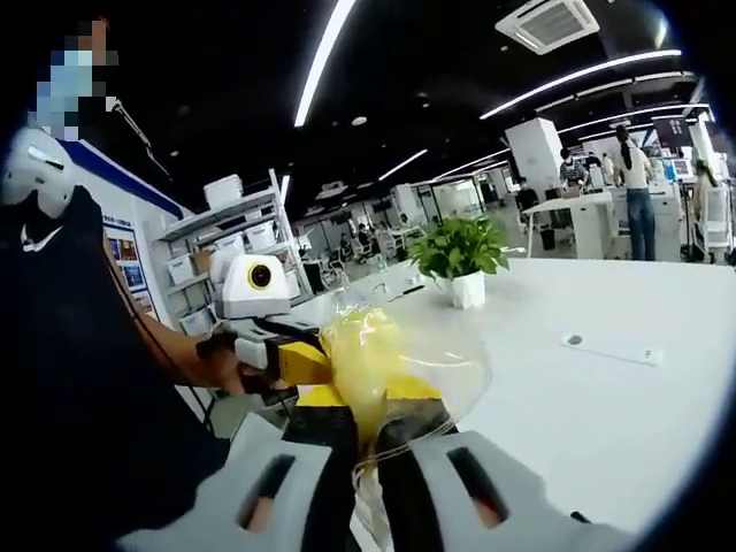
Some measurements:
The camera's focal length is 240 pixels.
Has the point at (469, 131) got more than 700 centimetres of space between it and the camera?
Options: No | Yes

No

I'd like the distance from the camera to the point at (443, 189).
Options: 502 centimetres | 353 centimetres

502 centimetres

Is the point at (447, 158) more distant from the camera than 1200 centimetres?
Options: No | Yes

No

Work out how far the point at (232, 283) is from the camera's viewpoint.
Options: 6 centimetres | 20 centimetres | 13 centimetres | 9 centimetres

20 centimetres

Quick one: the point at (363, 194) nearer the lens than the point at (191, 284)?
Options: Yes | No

No

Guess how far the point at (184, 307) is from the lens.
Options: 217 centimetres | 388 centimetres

217 centimetres

